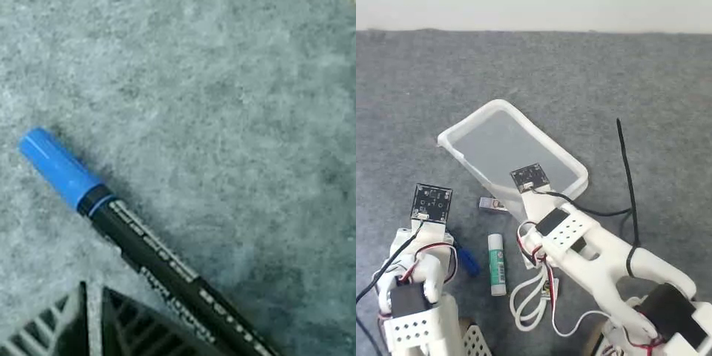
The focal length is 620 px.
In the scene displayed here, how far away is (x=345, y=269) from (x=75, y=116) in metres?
0.079

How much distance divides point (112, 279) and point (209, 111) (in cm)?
4.9

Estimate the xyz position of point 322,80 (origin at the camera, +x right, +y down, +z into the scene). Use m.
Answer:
(0.035, -0.024, 0.156)

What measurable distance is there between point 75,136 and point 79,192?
1.9 centimetres

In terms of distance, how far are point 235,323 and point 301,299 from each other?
0.018m

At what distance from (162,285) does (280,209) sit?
3.4 centimetres

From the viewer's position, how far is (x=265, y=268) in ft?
0.489

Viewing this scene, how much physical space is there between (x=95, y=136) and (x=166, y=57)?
0.028 metres

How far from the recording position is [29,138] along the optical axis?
6.31 inches

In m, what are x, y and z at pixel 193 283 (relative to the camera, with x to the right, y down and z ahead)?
(0.004, 0.024, 0.144)

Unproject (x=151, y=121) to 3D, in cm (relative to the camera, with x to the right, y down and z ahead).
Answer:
(-0.7, -1.4, 16.1)

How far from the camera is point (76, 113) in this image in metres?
0.166

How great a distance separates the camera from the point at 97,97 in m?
0.165

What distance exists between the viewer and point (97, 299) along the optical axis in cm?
15.4

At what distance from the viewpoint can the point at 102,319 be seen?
12.3 cm

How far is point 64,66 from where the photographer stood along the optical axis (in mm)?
169

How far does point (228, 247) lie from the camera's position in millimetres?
151

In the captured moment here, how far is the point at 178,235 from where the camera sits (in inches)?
6.07
